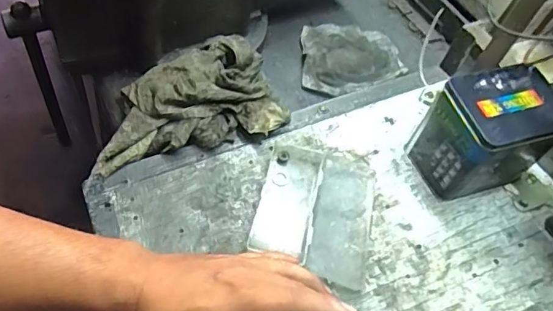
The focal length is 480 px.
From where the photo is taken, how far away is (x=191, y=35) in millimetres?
748

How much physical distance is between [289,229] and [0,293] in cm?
34.6

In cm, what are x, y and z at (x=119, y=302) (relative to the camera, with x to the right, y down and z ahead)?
(-12.8, 11.9, 38.7)

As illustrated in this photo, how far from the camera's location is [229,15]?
2.469ft

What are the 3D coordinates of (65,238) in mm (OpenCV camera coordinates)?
(-177, 70, 387)

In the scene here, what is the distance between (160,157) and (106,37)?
0.205 m

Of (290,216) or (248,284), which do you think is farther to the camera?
(290,216)

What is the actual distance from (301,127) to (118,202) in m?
0.284

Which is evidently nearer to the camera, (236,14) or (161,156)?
(161,156)

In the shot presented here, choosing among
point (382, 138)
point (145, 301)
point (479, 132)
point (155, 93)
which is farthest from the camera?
point (382, 138)

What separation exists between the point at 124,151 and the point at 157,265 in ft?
0.917

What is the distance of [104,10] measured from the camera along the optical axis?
24.82 inches

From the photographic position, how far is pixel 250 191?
647 mm

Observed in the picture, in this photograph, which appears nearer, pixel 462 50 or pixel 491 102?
pixel 491 102

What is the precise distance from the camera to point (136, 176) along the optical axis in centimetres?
63.1

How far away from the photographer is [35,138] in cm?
164.1

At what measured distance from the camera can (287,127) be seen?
714mm

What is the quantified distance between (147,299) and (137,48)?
0.453 metres

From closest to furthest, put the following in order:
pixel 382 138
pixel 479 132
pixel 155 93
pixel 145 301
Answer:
pixel 145 301 < pixel 479 132 < pixel 155 93 < pixel 382 138

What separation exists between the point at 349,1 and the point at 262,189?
0.466m

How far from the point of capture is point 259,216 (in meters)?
0.614

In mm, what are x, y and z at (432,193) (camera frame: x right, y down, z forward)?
(197, 47, 685)

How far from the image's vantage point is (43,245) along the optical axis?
14.62 inches
